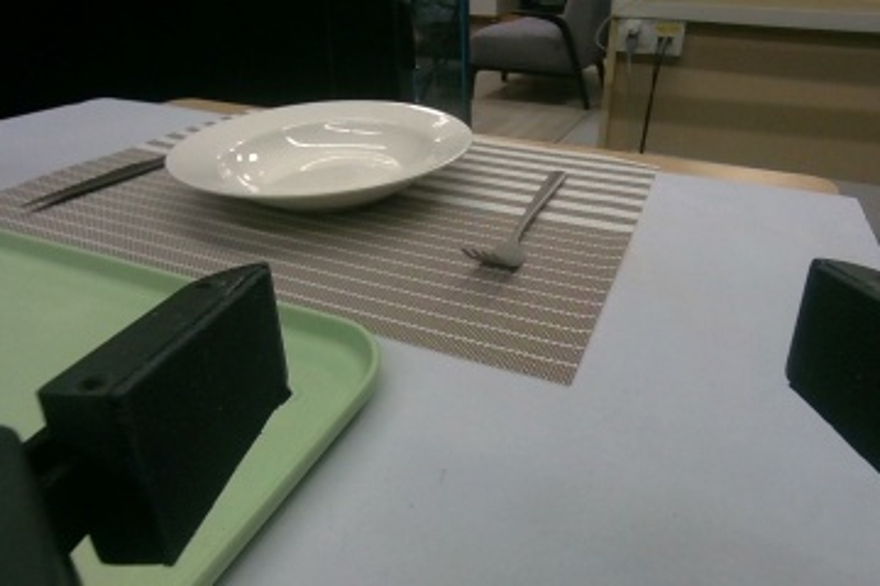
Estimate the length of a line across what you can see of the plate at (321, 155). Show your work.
True size ~ 20.0 cm
Edges: (169, 155), (460, 155)
Size in pixels = 460 - 169 = 291 px
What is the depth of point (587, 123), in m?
3.054
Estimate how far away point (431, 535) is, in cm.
16.8
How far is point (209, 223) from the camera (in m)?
0.352
